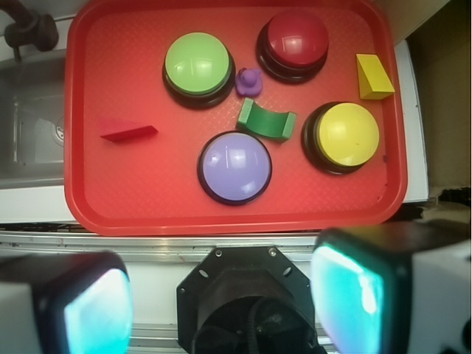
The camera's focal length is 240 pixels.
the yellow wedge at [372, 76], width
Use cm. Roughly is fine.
It measures about 4 centimeters.

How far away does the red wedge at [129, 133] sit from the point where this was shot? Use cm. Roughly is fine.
28 centimeters from the camera.

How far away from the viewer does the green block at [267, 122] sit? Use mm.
About 284 millimeters from the camera.

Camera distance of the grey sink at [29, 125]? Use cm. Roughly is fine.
31 centimeters, roughly.

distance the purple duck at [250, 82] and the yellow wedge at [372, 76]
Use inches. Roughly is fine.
Looks like 6 inches.

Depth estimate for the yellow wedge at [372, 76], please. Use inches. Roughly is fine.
About 11 inches from the camera.

